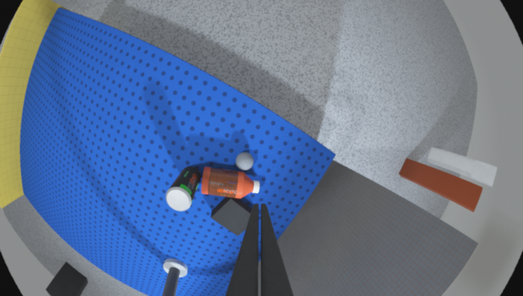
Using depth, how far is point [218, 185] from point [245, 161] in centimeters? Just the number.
8.2
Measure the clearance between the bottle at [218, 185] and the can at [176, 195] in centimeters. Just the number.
1.0
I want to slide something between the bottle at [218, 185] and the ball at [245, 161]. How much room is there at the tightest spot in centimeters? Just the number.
0.5
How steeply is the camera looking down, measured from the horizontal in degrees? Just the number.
74
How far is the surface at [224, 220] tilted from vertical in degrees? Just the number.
90
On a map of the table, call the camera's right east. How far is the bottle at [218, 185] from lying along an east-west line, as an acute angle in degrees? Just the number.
11
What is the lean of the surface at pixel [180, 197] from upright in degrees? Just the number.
90
